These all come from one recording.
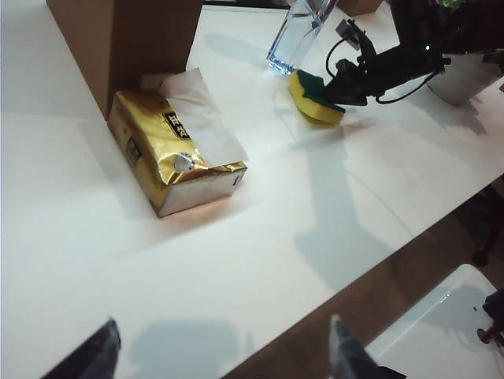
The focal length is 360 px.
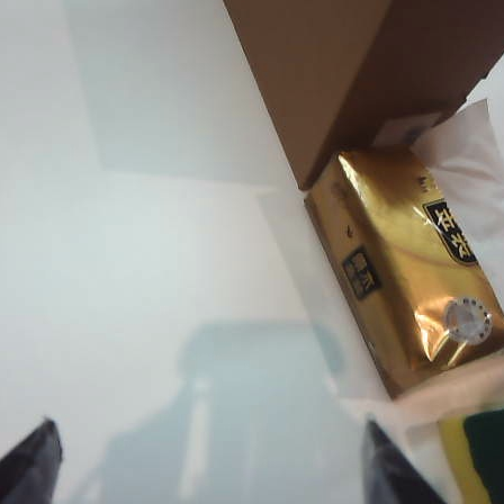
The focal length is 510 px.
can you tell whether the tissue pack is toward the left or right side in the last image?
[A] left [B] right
B

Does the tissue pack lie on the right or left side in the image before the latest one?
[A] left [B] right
A

